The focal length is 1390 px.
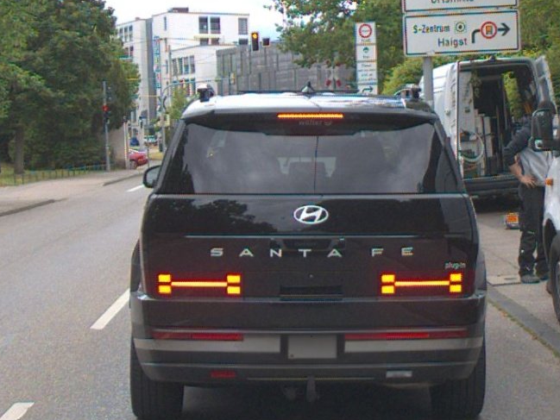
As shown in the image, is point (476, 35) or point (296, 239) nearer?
point (296, 239)

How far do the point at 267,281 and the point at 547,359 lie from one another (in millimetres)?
3344

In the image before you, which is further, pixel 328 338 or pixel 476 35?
pixel 476 35

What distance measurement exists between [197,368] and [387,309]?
951 mm

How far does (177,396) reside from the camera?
24.3ft

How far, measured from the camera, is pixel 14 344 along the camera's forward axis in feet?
34.4

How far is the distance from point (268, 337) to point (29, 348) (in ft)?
12.9

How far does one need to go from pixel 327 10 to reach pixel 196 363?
188 ft

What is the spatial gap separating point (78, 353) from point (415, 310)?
3.82 meters

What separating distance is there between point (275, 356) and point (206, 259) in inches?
22.1

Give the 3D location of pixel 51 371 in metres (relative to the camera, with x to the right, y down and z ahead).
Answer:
(-1.47, 0.99, 9.08)

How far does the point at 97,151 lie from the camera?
73.6 m

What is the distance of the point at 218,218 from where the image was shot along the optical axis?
22.3 ft

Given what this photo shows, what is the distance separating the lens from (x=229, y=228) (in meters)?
6.71

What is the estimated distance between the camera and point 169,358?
675 centimetres

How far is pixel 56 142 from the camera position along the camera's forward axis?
2889 inches

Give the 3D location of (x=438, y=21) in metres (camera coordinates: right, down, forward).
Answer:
(2.75, -3.11, 23.93)

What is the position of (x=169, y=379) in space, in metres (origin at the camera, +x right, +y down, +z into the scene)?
(-0.53, 0.77, 6.78)

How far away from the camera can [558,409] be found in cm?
789

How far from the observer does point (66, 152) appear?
73.0m
